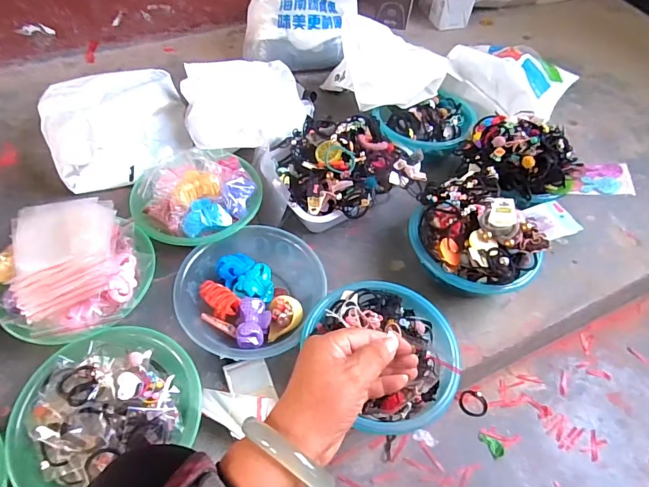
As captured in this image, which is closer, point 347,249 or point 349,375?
point 349,375

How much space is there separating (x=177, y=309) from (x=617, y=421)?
2.828ft

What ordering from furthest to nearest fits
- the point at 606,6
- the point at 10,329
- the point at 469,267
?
the point at 606,6, the point at 469,267, the point at 10,329

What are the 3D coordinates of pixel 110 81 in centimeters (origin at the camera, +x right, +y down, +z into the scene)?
(-48.8, -37.1, 93.4)

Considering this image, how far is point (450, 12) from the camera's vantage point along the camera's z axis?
134.1 centimetres

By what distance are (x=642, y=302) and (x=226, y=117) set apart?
1.047 meters

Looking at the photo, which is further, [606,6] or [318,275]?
[606,6]

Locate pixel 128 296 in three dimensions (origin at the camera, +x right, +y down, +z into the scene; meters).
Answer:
(-0.300, 0.082, 0.626)

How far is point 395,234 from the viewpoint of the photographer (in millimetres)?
841

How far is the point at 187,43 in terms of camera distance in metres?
1.235

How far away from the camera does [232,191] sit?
2.434ft

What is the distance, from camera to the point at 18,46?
1.067 metres

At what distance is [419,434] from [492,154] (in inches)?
21.47

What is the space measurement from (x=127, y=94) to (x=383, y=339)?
84.2 centimetres

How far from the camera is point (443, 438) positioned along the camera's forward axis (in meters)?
0.794

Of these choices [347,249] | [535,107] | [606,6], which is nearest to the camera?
[347,249]

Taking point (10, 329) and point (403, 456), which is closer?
point (10, 329)

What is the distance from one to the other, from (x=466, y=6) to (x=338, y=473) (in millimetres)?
1361

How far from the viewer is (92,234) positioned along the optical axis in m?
0.639

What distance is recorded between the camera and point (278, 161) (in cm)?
84.6

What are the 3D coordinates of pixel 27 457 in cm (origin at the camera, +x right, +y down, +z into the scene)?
(-37.8, 27.2, 51.5)

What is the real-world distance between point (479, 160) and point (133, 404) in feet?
2.433

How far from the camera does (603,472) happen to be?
790 millimetres
